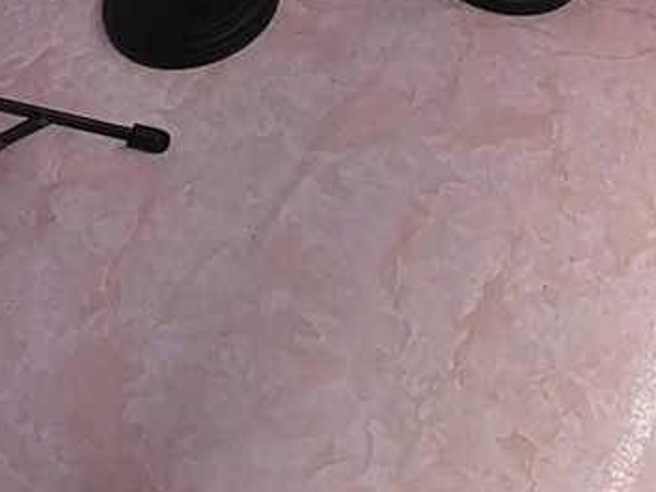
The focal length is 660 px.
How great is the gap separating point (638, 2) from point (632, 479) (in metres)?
0.304

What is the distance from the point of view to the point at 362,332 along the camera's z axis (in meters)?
0.306

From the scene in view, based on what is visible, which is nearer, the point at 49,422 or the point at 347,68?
the point at 49,422

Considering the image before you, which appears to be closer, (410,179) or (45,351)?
(45,351)

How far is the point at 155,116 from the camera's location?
0.353m

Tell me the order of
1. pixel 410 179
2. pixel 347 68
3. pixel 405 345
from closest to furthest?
pixel 405 345 → pixel 410 179 → pixel 347 68

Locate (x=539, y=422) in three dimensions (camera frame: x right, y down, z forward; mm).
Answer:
(98, 82, 288)

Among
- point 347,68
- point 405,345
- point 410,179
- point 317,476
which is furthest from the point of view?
point 347,68

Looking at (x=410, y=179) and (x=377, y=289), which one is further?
(x=410, y=179)

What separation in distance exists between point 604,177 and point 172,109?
0.789 ft

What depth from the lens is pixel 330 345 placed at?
304mm

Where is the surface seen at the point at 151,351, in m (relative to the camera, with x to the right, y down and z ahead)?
(-0.084, 0.049, 0.304)

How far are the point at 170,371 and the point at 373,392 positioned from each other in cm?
9.5

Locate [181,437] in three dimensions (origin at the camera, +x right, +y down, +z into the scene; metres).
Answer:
(-0.068, 0.087, 0.288)

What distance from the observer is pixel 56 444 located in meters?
0.286

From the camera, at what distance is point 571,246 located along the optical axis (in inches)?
12.62

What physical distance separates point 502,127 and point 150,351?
217 millimetres

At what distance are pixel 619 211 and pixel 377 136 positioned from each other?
0.446 ft

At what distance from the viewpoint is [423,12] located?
0.380 metres

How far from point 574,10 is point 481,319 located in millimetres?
217

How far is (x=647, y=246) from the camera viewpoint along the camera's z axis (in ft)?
1.051

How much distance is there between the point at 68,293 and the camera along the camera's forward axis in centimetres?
31.5

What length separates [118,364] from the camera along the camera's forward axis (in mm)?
301
